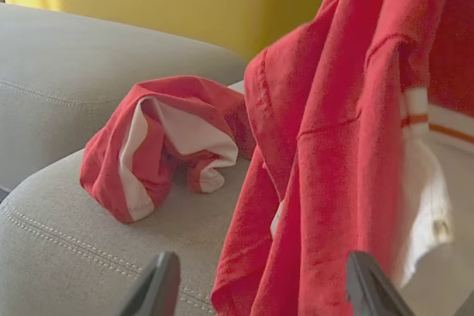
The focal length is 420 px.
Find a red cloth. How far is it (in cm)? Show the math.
Pixel: (178, 125)
Opposite edges: (110, 213), (221, 85)
Size in pixels = sqrt((221 - 110)^2 + (213 - 85)^2) = 169 px
Real size ≈ 16.6 cm
Depth = focal length * real size / size in pixels = 420 * 16.6 / 169 = 41.3 cm
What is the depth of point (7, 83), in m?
0.759
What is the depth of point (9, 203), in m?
0.450
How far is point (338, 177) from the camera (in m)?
0.201
